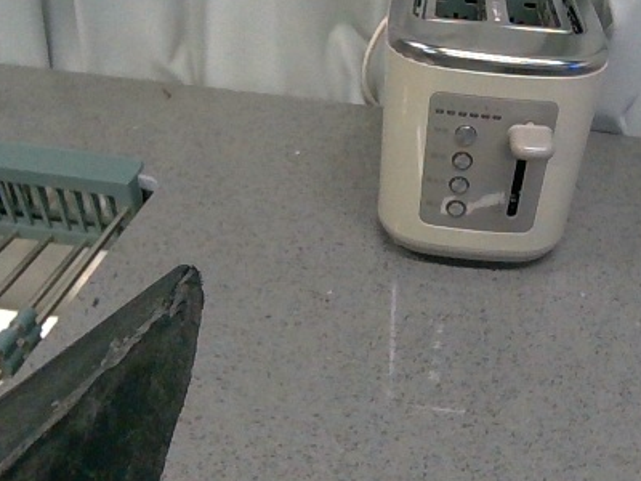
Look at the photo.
The straight-line distance between the gripper tips and the cream toaster seen at (495, 50) is 319 mm.
